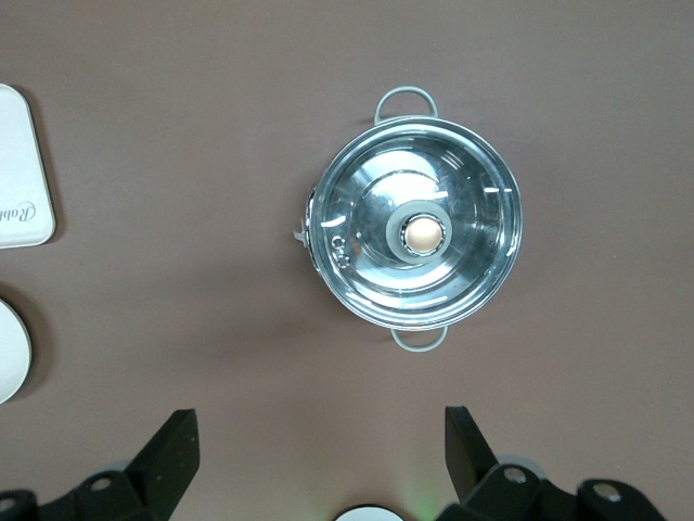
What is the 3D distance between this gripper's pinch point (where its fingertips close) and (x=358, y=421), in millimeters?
526

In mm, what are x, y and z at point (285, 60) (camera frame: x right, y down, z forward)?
(-86, -271, 561)

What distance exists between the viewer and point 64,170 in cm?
58.8

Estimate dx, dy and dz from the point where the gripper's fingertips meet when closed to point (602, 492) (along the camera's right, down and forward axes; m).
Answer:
(0.069, -0.007, -0.069)

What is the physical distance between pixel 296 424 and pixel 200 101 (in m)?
0.497

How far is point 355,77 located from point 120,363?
0.545 metres

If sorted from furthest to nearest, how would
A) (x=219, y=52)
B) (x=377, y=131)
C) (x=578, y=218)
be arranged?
1. (x=578, y=218)
2. (x=219, y=52)
3. (x=377, y=131)

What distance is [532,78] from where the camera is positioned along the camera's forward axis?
0.563 m

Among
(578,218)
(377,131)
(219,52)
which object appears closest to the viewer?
(377,131)

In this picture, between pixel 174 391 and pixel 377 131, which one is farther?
pixel 174 391

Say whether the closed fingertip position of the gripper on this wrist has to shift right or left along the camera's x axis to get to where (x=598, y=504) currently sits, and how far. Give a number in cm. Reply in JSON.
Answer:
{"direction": "right", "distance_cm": 6.6}

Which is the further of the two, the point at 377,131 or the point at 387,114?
the point at 387,114

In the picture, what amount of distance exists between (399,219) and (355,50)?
0.907 ft

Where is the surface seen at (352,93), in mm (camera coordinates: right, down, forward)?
(4, -229, 569)

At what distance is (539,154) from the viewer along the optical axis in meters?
0.581

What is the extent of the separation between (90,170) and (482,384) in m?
0.654

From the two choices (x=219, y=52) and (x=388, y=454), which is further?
(x=388, y=454)

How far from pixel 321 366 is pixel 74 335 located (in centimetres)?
37.9

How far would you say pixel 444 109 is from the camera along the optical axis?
0.571 meters

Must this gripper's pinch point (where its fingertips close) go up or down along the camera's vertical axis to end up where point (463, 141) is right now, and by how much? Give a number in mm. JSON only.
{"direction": "up", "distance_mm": 192}

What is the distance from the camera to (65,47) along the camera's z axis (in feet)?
1.834

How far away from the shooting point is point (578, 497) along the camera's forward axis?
0.100m

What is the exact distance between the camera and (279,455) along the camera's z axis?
0.664 meters

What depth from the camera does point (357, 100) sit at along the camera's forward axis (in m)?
0.570

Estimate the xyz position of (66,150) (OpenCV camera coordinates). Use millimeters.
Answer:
(-397, -157, 583)

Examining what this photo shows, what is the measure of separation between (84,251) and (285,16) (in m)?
0.437

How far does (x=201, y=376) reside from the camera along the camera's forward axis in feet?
2.108
